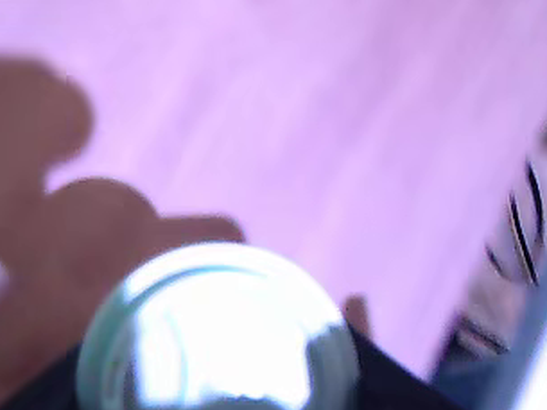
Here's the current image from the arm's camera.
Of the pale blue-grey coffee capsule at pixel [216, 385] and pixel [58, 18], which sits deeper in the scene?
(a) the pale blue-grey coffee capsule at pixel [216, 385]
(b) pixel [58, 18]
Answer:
(b) pixel [58, 18]
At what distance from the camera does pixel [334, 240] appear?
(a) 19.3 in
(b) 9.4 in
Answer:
(b) 9.4 in
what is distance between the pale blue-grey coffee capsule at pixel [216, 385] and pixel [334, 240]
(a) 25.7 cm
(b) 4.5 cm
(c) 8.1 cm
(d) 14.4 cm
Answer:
(d) 14.4 cm
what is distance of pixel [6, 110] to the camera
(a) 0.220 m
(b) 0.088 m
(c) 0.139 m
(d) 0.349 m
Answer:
(a) 0.220 m
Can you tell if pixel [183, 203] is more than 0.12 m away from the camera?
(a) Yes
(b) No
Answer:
(a) Yes
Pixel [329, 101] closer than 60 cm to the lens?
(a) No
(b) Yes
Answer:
(b) Yes
